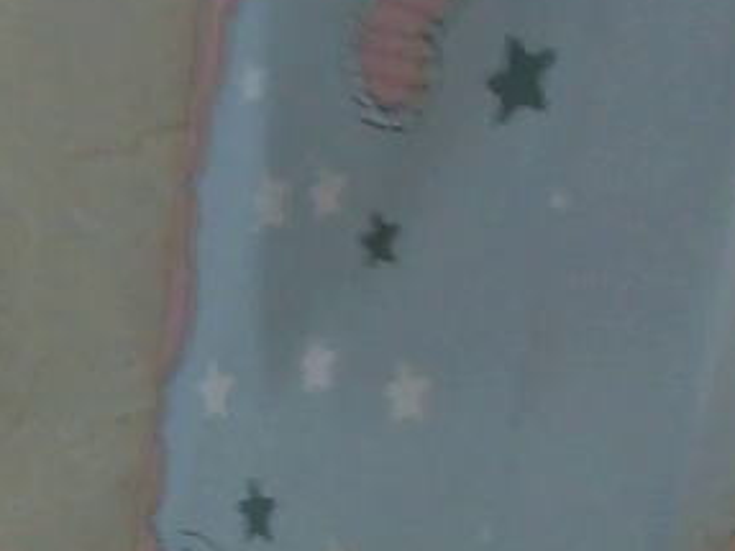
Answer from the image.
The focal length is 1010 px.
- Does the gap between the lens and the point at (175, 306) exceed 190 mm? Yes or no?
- no
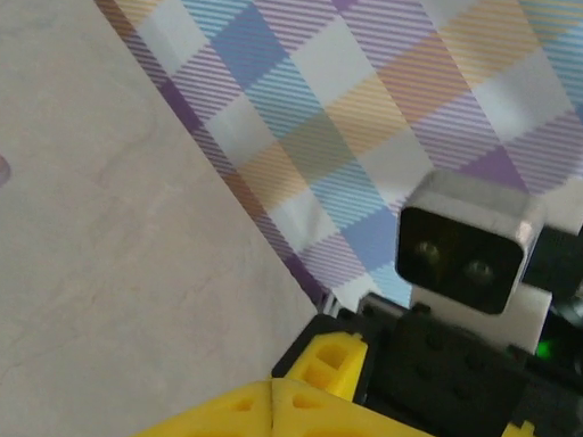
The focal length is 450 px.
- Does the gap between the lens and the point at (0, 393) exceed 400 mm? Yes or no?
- no
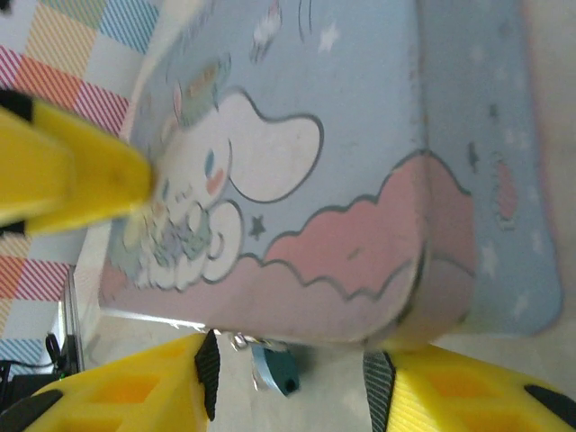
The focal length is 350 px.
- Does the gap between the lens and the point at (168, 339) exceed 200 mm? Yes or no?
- yes
